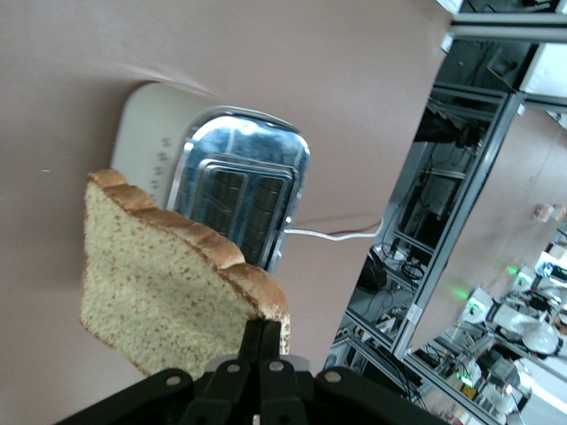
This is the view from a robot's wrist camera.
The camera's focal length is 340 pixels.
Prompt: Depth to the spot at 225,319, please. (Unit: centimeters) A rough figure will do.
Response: 17 cm.

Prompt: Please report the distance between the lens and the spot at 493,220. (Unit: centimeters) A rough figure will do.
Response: 152 cm.

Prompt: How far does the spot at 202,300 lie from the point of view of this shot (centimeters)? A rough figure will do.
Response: 18 cm.

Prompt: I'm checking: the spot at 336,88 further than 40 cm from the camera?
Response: Yes.

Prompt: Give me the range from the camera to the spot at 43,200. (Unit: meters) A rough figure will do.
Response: 0.38 m.

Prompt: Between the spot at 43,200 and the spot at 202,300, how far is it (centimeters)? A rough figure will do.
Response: 31 cm.

